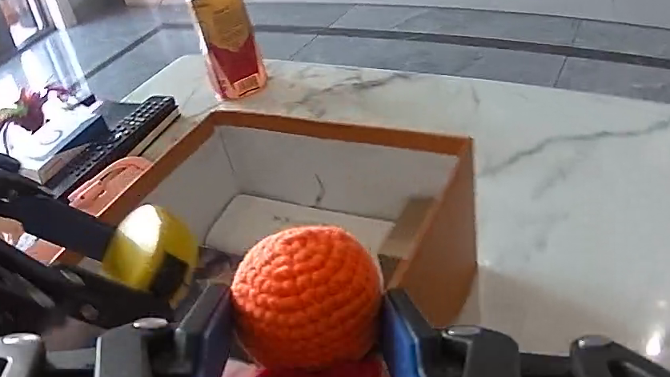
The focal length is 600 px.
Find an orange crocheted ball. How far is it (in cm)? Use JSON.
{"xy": [308, 286], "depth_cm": 13.2}
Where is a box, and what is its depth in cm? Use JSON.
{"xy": [246, 174], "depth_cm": 50.3}
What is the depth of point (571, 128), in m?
0.557
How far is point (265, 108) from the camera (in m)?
0.714
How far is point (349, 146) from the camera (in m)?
0.431
